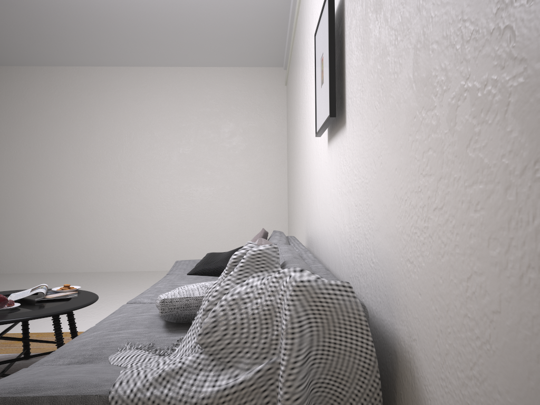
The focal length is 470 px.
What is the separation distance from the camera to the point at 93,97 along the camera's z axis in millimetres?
7313

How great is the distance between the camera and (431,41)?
3.22 ft

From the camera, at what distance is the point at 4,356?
9.92 feet

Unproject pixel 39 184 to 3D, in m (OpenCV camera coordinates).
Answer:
(-3.87, -0.29, 7.26)

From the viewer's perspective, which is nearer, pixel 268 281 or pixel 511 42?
pixel 511 42

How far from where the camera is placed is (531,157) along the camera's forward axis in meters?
0.62

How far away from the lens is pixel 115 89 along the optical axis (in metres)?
7.33

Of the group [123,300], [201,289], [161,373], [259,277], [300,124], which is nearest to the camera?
[161,373]

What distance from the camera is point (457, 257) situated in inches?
33.8

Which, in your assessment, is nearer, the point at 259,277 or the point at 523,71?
the point at 523,71

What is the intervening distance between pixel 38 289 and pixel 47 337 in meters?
0.98

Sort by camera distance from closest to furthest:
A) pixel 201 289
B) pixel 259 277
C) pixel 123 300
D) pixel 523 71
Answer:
pixel 523 71
pixel 259 277
pixel 201 289
pixel 123 300

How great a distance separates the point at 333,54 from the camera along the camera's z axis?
2040mm

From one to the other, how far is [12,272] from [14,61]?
321 centimetres

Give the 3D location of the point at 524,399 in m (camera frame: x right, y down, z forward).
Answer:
(0.32, 0.27, 0.64)

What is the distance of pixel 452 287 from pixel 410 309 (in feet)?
0.91

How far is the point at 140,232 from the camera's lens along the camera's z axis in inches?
288

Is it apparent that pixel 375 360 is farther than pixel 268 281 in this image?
No

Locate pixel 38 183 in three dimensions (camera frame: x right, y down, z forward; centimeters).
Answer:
(-389, -31, 725)

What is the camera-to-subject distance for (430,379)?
3.30 feet

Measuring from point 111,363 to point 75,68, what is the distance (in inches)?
273

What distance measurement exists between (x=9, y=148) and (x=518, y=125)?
8.10 meters

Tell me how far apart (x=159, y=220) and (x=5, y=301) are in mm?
4937
